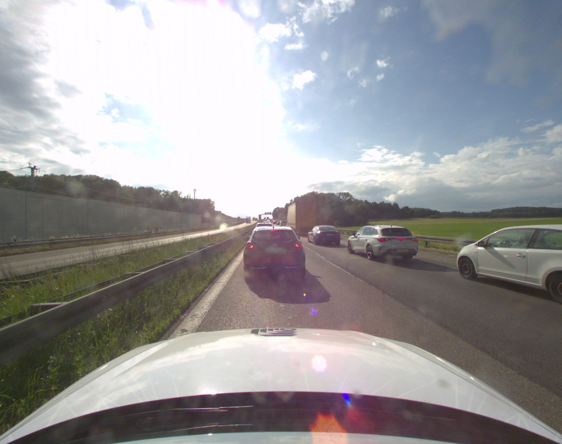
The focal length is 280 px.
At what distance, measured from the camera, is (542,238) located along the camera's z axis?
19.3 ft

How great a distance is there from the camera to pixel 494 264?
6.83 meters

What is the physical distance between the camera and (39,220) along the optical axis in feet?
97.3

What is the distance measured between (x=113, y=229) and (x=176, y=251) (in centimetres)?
4248

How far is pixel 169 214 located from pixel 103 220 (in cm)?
2995

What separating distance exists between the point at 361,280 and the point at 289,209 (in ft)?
113

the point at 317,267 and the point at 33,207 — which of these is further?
the point at 33,207

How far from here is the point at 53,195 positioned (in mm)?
31665

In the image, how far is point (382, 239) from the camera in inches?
436

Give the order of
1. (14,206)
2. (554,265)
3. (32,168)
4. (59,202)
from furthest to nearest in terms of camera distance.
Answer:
(32,168) → (59,202) → (14,206) → (554,265)

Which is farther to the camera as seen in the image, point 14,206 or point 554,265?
point 14,206

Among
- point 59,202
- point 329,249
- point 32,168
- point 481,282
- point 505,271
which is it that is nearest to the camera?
point 505,271

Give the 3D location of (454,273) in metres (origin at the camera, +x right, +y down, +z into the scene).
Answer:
(5.09, 1.49, 8.44)

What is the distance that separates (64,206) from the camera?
33.6m

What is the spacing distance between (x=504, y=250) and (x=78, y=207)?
4366 cm

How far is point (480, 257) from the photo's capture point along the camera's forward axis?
7197 mm

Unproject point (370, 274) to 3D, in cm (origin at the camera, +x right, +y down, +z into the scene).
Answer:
(258, 151, 826)

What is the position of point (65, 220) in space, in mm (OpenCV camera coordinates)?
(-26865, -230, 33573)

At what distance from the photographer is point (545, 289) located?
18.8 feet

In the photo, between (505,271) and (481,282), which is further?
(481,282)

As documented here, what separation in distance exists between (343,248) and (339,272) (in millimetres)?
8900

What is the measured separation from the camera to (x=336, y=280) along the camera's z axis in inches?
294

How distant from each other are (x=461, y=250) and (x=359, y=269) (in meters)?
2.85
